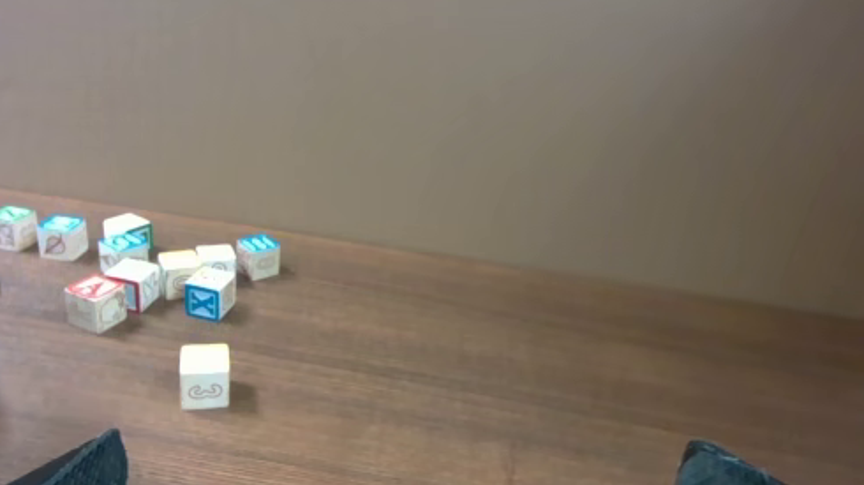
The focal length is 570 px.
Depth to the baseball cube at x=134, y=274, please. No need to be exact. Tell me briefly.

Estimated at 18 inches.

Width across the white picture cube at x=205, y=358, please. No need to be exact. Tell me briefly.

About 1 inch across.

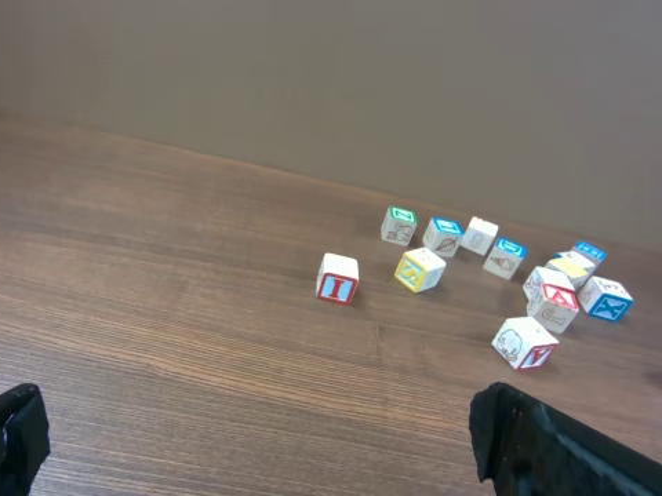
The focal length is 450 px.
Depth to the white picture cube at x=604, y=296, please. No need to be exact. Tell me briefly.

Estimated at 17 inches.

